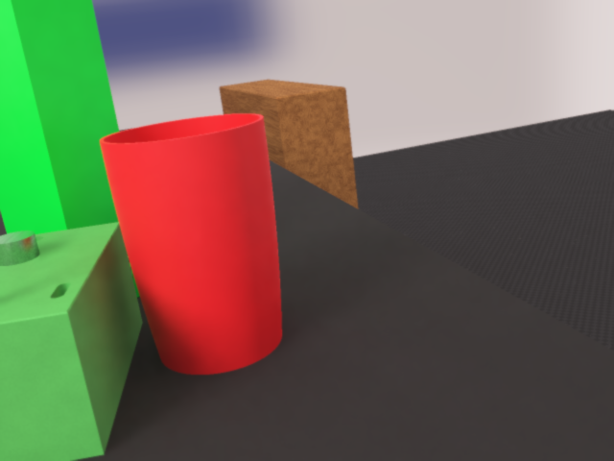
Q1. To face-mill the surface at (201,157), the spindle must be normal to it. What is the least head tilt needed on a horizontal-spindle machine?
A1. 0°.

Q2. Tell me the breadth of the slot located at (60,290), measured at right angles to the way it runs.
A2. 0.5 cm.

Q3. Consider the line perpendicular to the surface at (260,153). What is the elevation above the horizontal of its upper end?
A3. 0°.

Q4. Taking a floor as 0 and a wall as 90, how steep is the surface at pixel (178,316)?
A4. 85°.

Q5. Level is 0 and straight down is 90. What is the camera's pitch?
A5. 17°.

